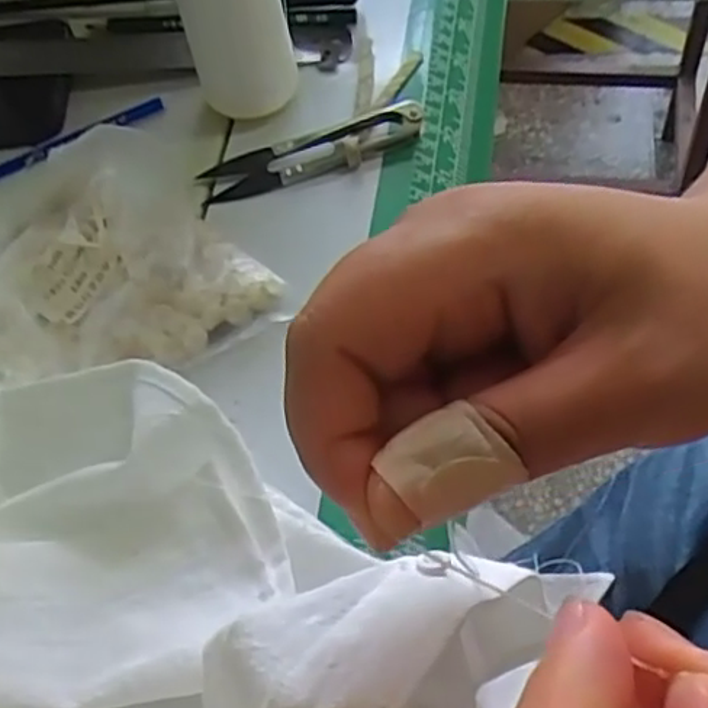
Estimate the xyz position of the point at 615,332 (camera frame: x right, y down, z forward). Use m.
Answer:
(0.049, -0.004, 0.156)

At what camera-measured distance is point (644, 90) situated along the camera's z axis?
4.683 feet

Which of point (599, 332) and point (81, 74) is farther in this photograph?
point (81, 74)

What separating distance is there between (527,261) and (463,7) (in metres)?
0.326

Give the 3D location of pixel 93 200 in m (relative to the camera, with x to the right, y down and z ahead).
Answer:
(-0.108, -0.063, 0.354)

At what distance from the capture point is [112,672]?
242mm

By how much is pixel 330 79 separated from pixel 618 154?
113.0cm

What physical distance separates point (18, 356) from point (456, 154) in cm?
20.9

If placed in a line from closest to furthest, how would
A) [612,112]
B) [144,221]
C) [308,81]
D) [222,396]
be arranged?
1. [222,396]
2. [144,221]
3. [308,81]
4. [612,112]

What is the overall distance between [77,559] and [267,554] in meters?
0.065

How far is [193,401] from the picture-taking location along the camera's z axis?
282 millimetres

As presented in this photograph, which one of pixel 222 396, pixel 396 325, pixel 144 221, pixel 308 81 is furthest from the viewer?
pixel 308 81

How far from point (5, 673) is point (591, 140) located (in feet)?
4.546

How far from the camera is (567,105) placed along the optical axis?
4.787 ft

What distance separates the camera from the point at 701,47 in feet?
4.152

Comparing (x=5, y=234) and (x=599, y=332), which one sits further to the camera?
(x=5, y=234)

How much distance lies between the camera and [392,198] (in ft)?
1.210

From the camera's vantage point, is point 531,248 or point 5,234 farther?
point 5,234

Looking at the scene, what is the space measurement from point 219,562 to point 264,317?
10.5 cm

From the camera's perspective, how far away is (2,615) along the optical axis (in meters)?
0.255

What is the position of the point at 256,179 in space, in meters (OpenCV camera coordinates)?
(-0.043, -0.078, 0.377)

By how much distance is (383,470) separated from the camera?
15.6 cm

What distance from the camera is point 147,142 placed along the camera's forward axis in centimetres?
37.0
